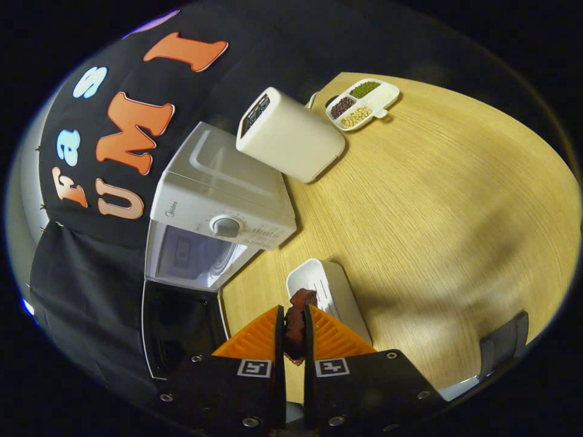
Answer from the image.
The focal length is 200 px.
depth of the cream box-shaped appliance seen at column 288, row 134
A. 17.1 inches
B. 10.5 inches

B

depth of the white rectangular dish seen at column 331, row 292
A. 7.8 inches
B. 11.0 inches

A

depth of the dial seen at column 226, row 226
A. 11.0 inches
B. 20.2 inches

A

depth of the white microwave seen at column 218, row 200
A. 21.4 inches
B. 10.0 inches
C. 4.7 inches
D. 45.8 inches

B

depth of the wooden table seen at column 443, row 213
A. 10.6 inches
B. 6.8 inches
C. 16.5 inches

B

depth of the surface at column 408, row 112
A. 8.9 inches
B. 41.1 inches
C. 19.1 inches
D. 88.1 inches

A

